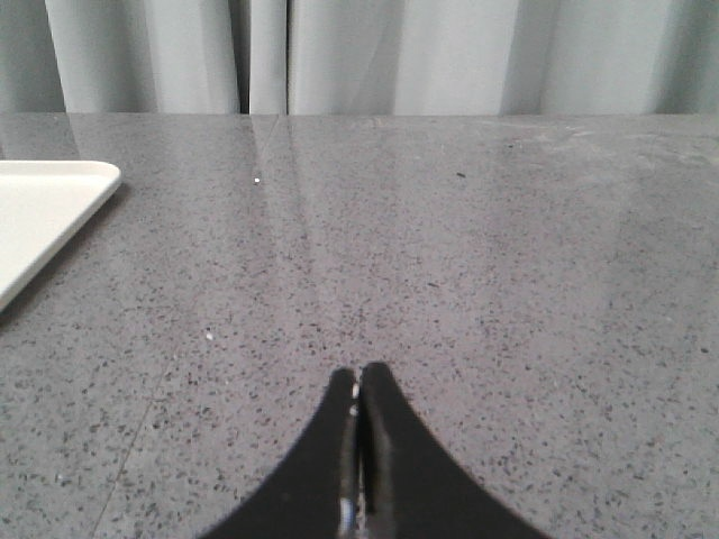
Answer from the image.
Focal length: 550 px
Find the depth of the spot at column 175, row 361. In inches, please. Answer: 9.5in
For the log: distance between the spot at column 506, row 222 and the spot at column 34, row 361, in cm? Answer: 28.0cm
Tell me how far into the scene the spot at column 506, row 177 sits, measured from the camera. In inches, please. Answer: 17.5in
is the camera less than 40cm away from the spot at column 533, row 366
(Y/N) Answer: Y
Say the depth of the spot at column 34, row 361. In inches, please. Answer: 9.5in
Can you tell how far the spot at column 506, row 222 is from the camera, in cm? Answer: 36.9cm
